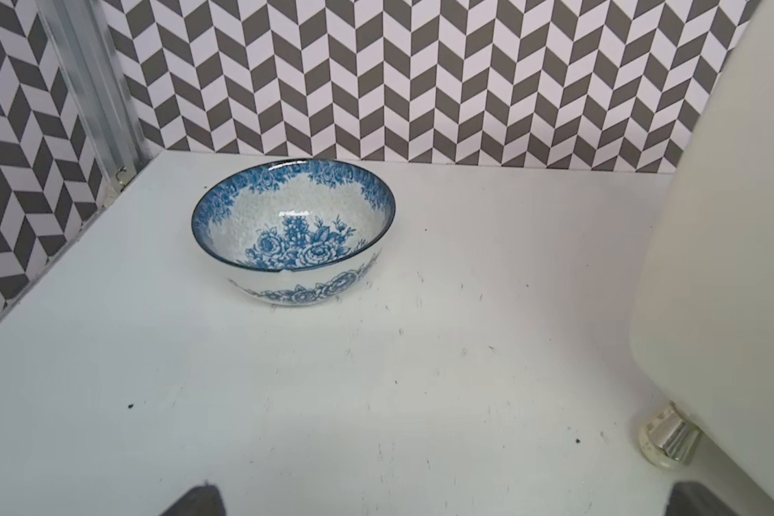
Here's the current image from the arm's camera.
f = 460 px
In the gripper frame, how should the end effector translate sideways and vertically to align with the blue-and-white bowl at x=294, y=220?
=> Left 3.6 in; down 2.1 in
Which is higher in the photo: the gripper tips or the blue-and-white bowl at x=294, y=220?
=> The blue-and-white bowl at x=294, y=220
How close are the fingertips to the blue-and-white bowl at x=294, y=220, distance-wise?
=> Approx. 10.2 in
